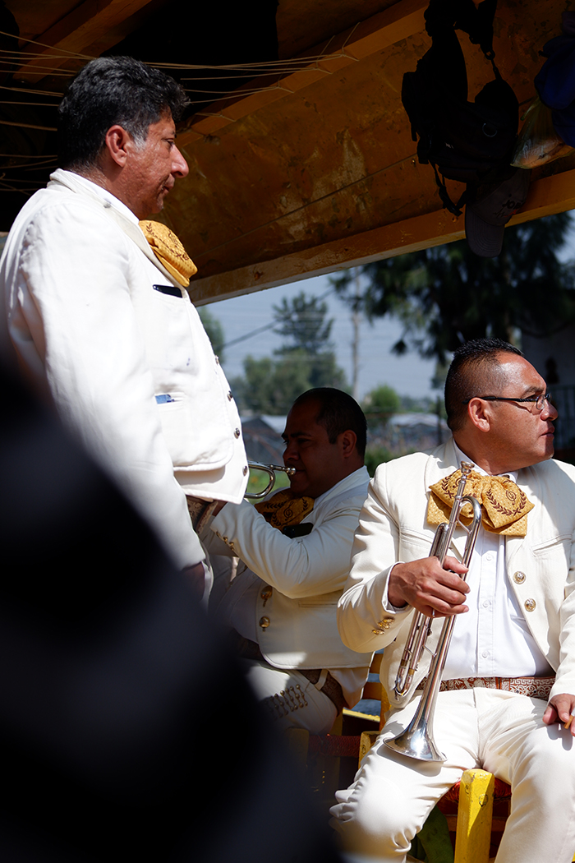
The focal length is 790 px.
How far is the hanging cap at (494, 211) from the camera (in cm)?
298.4
